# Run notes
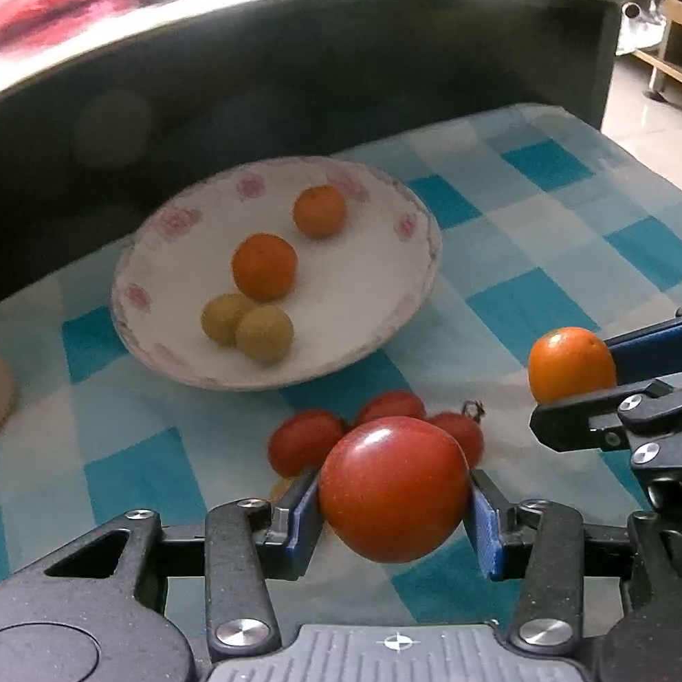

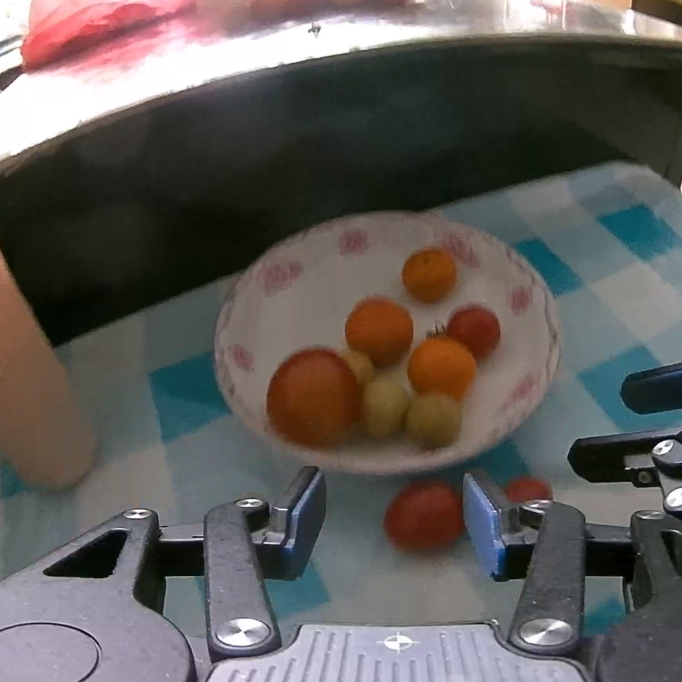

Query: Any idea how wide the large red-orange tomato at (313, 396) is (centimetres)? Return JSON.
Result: {"result_cm": 4.2}
